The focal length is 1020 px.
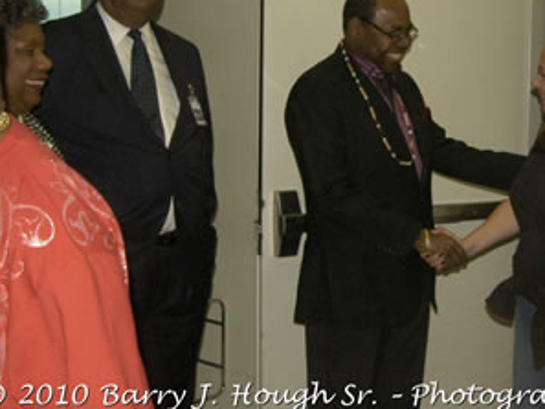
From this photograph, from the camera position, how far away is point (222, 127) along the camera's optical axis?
167 inches

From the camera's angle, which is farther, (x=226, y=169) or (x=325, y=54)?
(x=226, y=169)

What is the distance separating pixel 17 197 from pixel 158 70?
1854 millimetres

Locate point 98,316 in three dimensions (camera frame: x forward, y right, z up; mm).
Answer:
(1182, -190, -124)

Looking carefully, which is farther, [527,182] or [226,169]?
[226,169]

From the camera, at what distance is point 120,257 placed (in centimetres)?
128

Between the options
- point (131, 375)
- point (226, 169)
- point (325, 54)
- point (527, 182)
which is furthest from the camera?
point (226, 169)

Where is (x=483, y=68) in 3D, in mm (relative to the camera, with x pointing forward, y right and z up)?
(3639, 766, 496)

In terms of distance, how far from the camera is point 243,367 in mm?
4265

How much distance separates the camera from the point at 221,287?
4341 millimetres

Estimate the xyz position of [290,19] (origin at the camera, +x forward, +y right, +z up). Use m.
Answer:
(3.23, 0.06, 0.58)

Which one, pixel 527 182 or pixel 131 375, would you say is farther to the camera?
pixel 527 182

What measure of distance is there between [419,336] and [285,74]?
92 cm

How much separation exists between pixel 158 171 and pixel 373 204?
0.60 m

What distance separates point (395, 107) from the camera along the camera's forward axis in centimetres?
300

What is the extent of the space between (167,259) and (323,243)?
17.5 inches

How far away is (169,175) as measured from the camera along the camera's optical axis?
2938 millimetres

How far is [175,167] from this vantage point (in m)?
2.97

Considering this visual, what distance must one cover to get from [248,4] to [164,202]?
1387mm

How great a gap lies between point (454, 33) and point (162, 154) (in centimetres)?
122

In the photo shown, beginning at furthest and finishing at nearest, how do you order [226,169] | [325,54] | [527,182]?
[226,169]
[325,54]
[527,182]

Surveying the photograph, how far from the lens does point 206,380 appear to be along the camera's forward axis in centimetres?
446

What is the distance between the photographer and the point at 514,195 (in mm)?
2761
